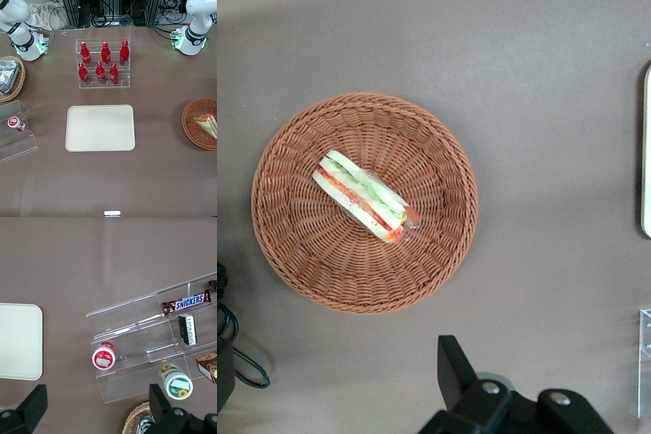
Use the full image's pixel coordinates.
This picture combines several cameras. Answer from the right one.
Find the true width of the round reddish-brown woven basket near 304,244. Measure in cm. 29.1 centimeters
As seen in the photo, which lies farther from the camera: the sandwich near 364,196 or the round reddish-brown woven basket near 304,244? the round reddish-brown woven basket
